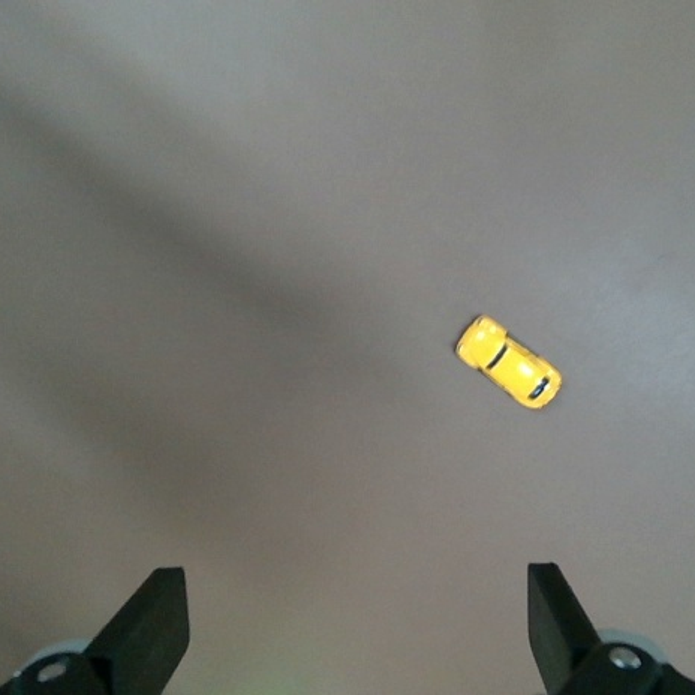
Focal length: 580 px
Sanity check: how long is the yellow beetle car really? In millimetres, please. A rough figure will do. 103
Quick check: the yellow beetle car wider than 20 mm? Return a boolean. true
